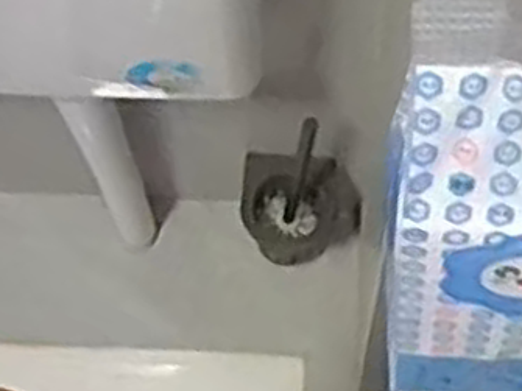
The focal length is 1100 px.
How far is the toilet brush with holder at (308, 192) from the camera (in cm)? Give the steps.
Opposite edges: (253, 152), (318, 260)
Real size ≈ 14.9 cm
Size in the image = √((318 − 253)² + (260 − 152)²) = 126 px
Distance from the camera = focal length × real size ÷ size in the image = 1100 × 14.9 ÷ 126 = 130.1 cm
